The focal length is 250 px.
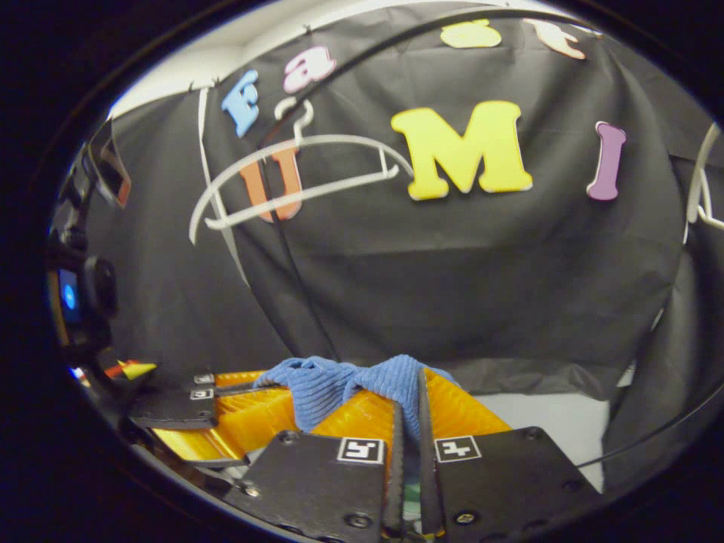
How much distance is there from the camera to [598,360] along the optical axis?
609 mm

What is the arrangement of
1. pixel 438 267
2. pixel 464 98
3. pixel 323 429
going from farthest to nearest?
pixel 438 267, pixel 464 98, pixel 323 429

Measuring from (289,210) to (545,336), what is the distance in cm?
111.5

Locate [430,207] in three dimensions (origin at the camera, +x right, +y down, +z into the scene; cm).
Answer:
(18.8, -20.7, 64.1)

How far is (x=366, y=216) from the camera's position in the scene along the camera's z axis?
0.717m

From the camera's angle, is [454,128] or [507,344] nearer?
[454,128]

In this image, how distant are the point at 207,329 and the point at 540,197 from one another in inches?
48.81

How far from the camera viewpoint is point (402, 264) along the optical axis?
74.3 centimetres

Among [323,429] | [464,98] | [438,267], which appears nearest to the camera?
[323,429]

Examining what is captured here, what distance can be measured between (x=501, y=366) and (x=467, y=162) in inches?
39.30

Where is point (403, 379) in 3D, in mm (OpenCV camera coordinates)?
(20, 65, 114)

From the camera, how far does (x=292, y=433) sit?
0.211 feet

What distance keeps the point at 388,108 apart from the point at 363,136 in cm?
11.7

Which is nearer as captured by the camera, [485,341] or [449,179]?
[449,179]

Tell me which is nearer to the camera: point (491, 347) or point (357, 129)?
point (357, 129)

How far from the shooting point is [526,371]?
875mm

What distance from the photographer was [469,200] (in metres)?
0.594

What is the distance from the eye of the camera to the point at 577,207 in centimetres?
46.1

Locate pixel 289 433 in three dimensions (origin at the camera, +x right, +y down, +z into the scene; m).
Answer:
(-0.029, 0.064, 0.064)

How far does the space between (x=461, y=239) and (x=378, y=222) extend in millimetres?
251

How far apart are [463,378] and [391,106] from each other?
48.45 inches

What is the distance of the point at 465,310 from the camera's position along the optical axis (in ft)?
2.478

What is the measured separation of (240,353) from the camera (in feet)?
2.894
